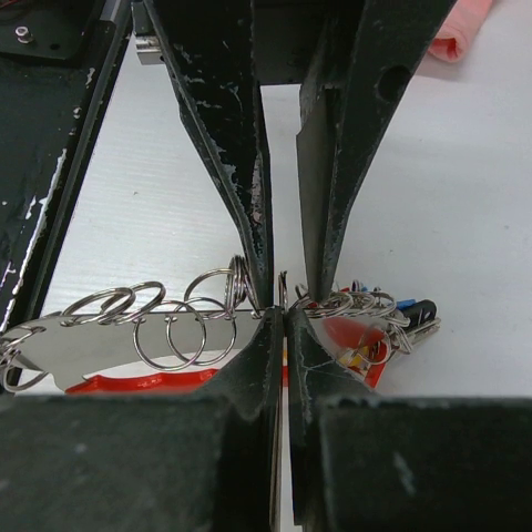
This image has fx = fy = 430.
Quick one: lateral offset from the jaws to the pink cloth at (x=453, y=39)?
right: 0.121 m
